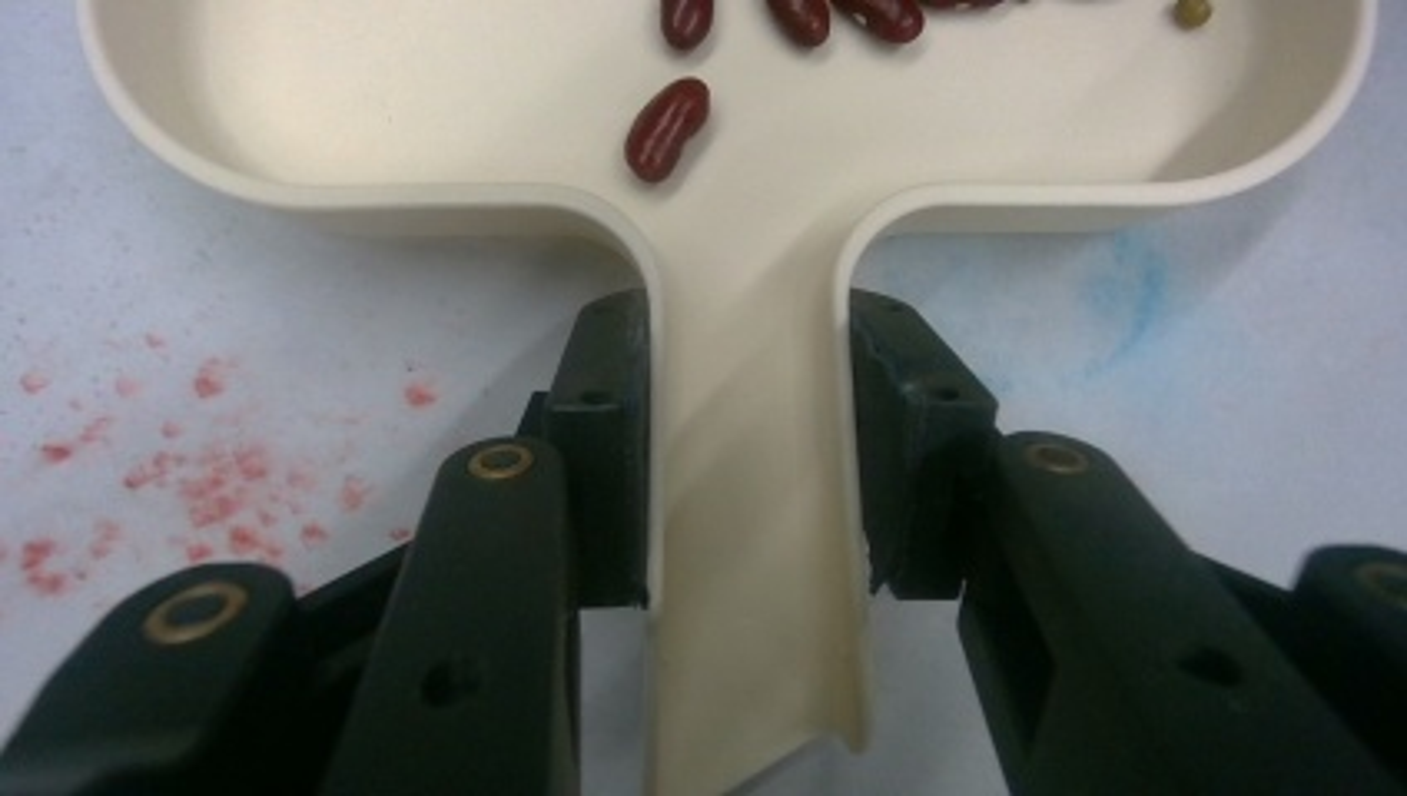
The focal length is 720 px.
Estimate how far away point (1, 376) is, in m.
0.110
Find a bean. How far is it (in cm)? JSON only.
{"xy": [671, 117], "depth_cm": 9.9}
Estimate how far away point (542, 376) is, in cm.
11.2
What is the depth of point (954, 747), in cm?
10.9
